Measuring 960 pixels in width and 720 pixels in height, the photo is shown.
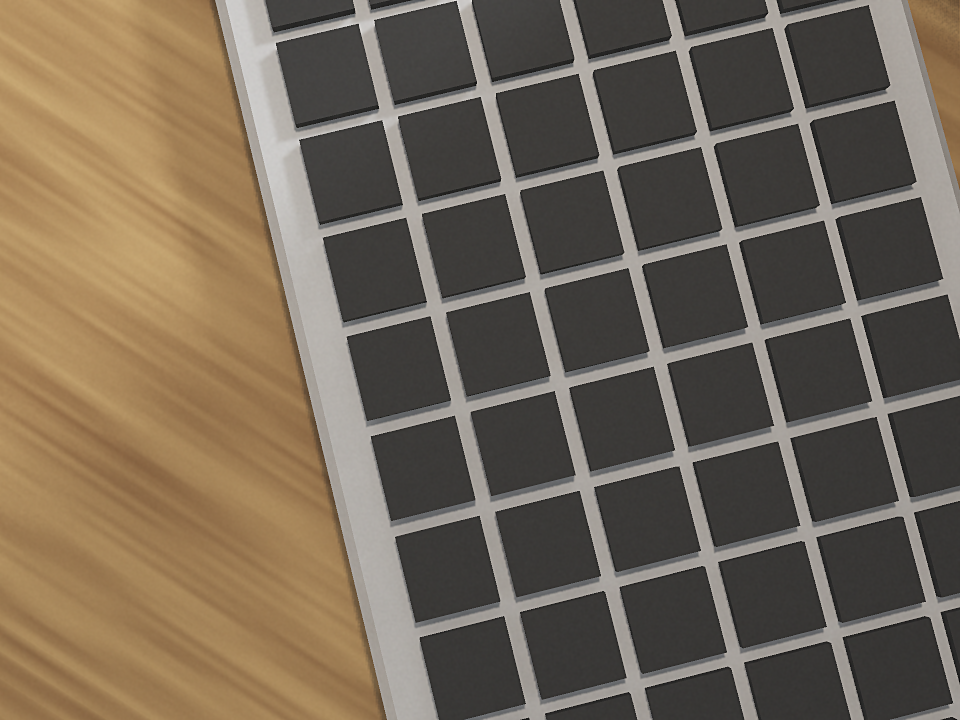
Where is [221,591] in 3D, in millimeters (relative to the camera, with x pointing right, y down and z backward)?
(-50, 45, -279)

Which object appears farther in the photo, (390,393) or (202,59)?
(202,59)

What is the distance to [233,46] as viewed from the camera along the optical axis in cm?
27.4

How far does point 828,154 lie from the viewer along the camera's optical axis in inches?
10.67

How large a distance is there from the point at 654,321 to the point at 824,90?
0.054m

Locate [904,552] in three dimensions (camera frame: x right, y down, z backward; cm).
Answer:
(7.8, 3.6, -26.6)

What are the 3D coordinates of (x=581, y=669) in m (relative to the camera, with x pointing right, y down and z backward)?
(0.019, 0.056, -0.262)

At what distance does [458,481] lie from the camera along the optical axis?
26.5 centimetres

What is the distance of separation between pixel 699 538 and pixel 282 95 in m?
0.114

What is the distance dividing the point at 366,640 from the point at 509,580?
0.108 feet

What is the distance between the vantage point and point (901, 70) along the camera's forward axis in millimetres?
276

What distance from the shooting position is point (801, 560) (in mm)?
265

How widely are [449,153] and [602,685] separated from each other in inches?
4.04

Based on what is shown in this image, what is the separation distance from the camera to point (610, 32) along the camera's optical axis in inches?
10.71

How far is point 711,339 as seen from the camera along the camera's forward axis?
27.1 centimetres

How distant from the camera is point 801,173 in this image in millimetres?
271

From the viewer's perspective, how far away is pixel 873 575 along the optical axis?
265 mm

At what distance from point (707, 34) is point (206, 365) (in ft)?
0.381

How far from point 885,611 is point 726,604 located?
0.029 meters
